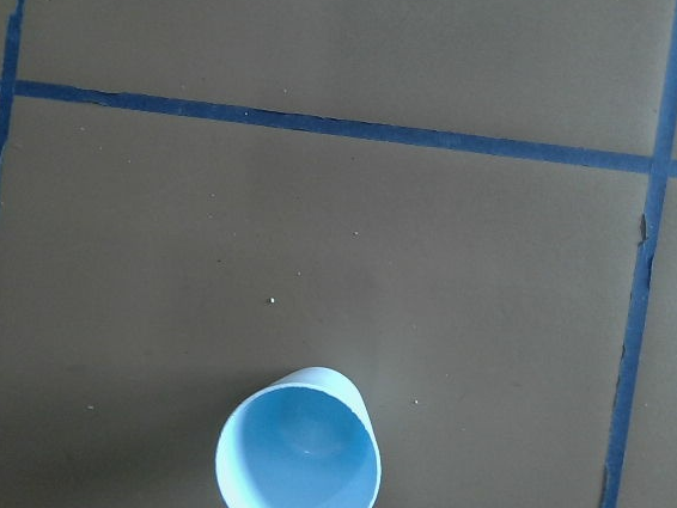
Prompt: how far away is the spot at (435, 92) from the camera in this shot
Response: The camera is 329 mm from the spot at (435, 92).

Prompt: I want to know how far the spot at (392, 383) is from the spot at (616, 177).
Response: 179 mm or so.

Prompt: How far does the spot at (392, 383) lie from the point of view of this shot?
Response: 333 mm, roughly.

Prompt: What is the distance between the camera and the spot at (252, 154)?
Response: Close to 337 mm.

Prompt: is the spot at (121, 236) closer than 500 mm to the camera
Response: yes

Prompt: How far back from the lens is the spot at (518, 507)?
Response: It's about 328 mm away.

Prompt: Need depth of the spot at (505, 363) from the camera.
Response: The camera is 328 mm from the spot at (505, 363).

